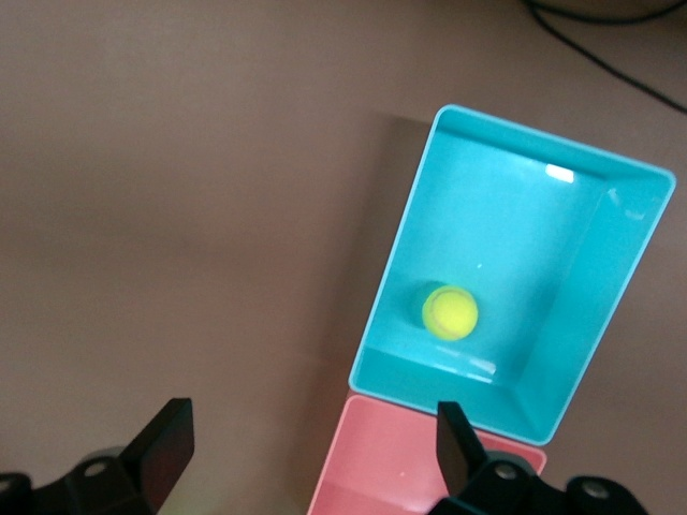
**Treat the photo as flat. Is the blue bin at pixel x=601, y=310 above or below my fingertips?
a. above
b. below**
a

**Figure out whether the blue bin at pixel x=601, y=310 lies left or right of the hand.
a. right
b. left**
a

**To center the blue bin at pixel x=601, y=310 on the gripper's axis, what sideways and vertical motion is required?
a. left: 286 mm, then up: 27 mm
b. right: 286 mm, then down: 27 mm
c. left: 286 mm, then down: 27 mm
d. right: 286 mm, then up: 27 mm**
b

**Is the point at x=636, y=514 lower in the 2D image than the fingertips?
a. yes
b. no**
a

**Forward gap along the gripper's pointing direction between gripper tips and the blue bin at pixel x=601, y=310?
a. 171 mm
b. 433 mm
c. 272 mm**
c

